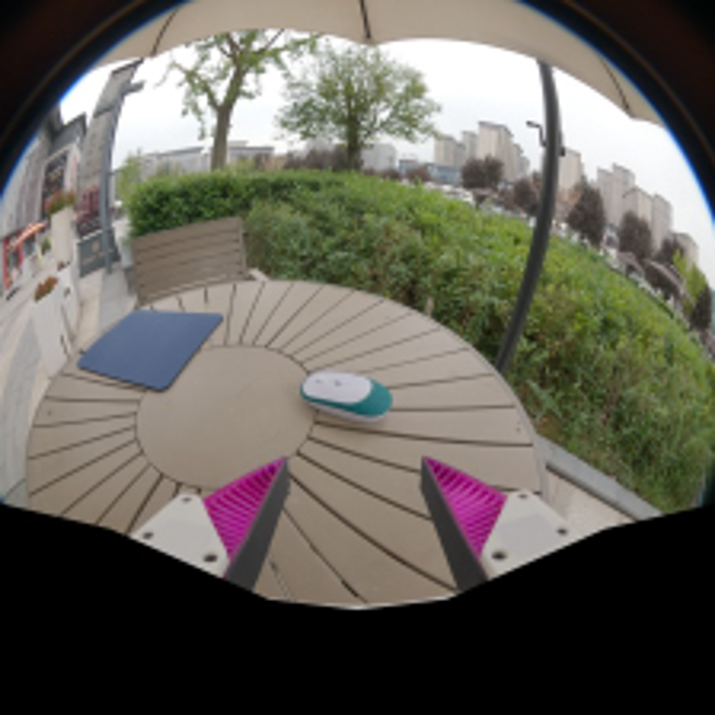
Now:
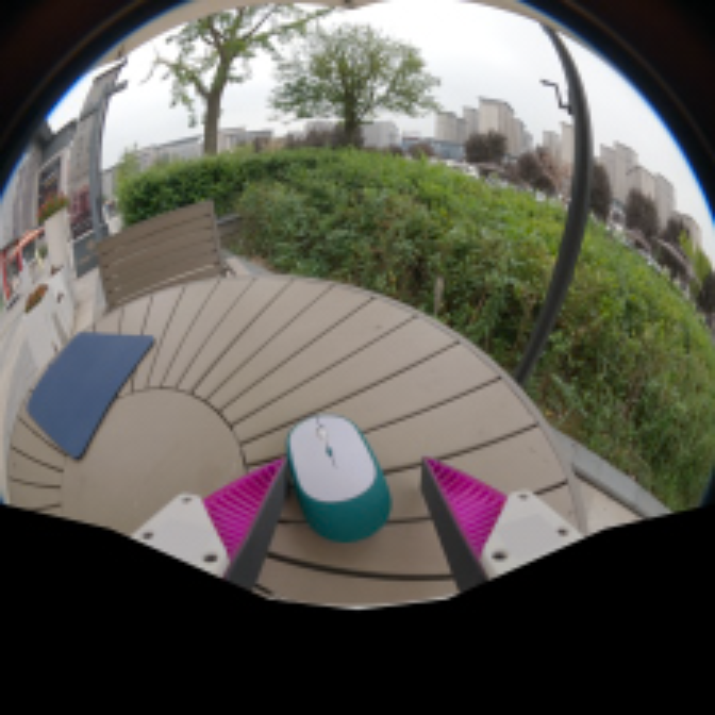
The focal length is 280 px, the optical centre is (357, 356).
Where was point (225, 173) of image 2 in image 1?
[232, 190]
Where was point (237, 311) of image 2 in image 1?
[287, 303]
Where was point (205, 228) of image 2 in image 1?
[233, 240]
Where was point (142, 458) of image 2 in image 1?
[231, 383]
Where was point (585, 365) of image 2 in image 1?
[562, 375]
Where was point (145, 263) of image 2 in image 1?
[176, 265]
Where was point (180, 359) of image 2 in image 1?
[250, 329]
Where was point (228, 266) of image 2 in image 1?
[250, 276]
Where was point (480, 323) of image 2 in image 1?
[465, 338]
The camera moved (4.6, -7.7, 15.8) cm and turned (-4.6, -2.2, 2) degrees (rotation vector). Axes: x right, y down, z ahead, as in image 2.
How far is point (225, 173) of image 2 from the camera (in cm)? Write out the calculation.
In image 1: (232, 190)
Lens distortion: too large to triangulate
Estimated depth ≈ 246.7 cm
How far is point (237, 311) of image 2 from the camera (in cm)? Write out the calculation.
In image 1: (287, 303)
Lens distortion: too large to triangulate
Estimated depth ≈ 36.0 cm
